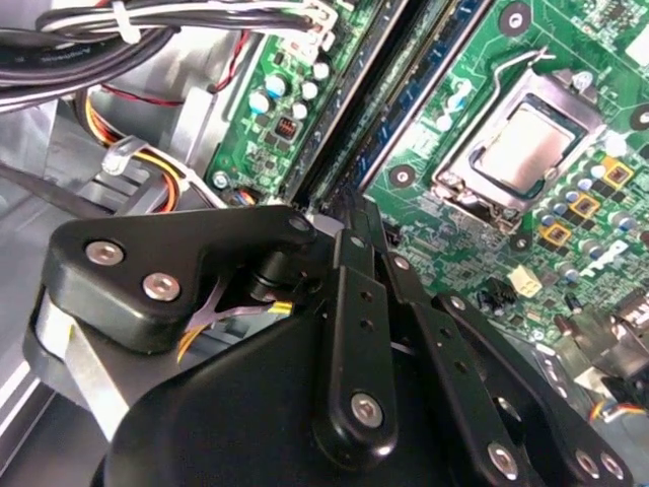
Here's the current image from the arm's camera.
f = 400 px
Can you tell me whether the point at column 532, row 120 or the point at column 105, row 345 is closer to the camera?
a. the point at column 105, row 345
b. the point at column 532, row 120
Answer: a
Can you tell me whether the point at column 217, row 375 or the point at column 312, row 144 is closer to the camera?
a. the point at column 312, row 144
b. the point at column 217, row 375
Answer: b
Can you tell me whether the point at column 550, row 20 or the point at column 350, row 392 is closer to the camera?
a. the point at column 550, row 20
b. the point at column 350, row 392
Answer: b
